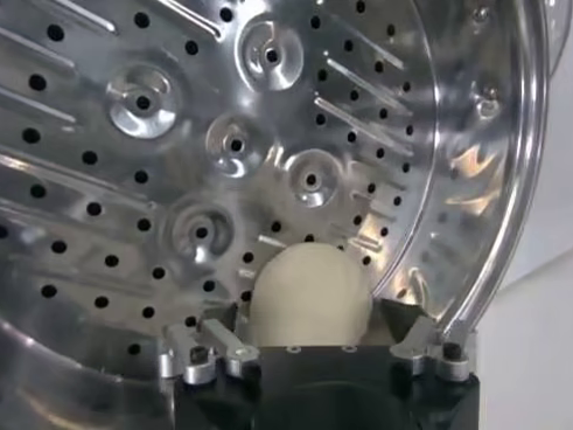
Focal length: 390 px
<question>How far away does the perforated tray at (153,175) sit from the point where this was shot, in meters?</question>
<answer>0.198 meters, roughly.</answer>
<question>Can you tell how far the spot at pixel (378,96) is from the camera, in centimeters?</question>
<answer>About 24.3 centimeters.</answer>
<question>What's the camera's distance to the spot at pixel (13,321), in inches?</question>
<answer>Approximately 7.1 inches.</answer>
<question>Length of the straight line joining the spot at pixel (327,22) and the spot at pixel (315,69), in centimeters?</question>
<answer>About 2.7 centimeters.</answer>
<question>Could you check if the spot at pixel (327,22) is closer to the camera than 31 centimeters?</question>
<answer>Yep</answer>
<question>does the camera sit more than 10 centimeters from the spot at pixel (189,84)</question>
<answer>Yep</answer>
